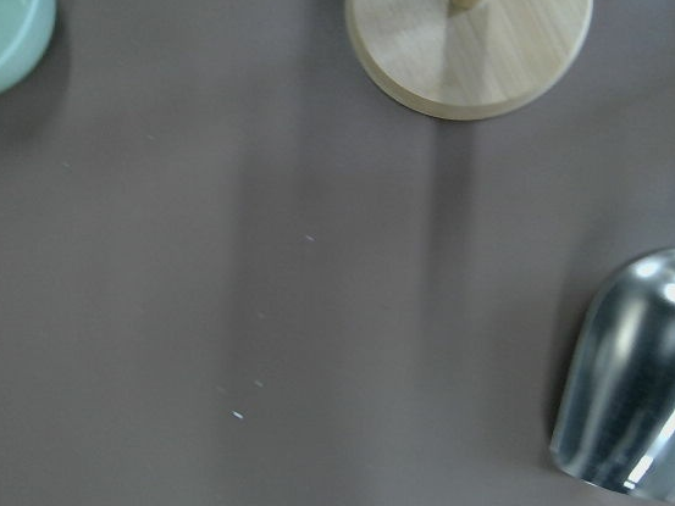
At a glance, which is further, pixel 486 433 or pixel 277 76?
pixel 277 76

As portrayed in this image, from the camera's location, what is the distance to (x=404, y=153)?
354mm

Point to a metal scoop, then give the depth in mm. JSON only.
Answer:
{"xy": [634, 378], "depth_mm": 310}

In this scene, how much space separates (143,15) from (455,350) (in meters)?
0.295

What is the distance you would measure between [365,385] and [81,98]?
26.1cm

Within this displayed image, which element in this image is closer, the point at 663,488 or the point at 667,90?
the point at 663,488

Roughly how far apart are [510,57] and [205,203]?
207 millimetres

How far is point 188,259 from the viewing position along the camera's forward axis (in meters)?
0.355

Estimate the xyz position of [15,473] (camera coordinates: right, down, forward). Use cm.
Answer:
(-20.6, 14.1, 35.1)

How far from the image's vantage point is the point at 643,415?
1.022 feet

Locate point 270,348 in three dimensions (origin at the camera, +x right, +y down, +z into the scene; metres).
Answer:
(-0.042, 0.059, 0.349)

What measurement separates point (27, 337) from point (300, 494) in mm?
201

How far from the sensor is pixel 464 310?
345 millimetres

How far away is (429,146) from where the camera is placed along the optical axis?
35.3 cm

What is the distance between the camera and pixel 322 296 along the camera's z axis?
1.147 ft

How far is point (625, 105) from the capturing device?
349 millimetres

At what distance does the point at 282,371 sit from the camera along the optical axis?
34.7cm
